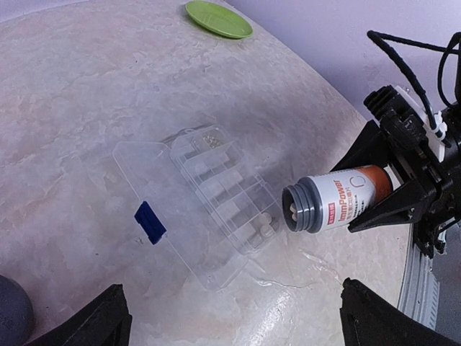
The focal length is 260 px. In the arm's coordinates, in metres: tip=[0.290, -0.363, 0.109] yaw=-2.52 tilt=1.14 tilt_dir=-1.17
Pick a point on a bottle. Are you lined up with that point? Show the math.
Bottle: pixel (322, 202)
Going straight down, the gripper lands at: (176, 315)
Gap right in the picture ≈ 0.096 m
Gap up in the picture ≈ 0.083 m
Picture right, in the arm's axes = (cos(yaw), sin(yaw)) = (cos(-2.52), sin(-2.52)) = (-0.813, -0.582)
Picture up, in the arm's axes = (-sin(yaw), cos(yaw)) = (0.582, -0.813)
Move = gap right × picture right + gap up × picture up = 0.096 × (-0.813, -0.582) + 0.083 × (0.582, -0.813) = (-0.030, -0.123) m
Goal = tip + move = (0.290, -0.363) + (-0.030, -0.123) = (0.260, -0.486) m
Distance to move = √((-0.030)² + (-0.123)²) = 0.127 m
Lined up (within 0.02 m)? 0.127 ≥ 0.02, so no
